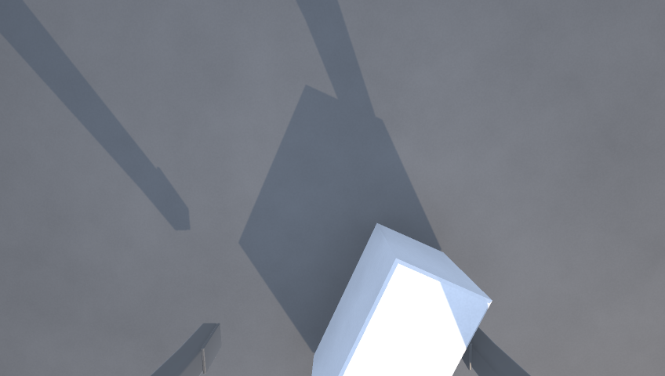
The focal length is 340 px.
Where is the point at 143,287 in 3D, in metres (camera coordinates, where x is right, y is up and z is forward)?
(-0.099, -0.052, 0.176)

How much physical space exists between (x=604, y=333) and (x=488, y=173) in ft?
0.350

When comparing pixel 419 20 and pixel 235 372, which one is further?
pixel 235 372

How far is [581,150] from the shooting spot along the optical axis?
0.543ft

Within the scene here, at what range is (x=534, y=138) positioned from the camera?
0.165 meters

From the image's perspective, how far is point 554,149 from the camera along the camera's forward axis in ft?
0.543

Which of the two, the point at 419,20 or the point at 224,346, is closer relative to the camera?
the point at 419,20

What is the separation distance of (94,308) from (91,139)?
0.088 meters

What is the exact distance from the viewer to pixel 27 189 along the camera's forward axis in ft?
0.559

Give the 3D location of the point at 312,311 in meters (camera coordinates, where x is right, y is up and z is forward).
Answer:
(-0.010, -0.065, 0.177)

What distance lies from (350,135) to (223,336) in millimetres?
125

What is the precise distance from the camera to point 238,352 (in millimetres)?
180

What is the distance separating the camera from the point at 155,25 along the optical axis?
0.160m

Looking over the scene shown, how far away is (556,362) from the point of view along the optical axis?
0.179 m

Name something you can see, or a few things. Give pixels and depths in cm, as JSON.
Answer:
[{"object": "block", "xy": [401, 312], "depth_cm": 11.7}]

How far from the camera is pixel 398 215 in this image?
170 mm

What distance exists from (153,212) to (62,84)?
7.5cm
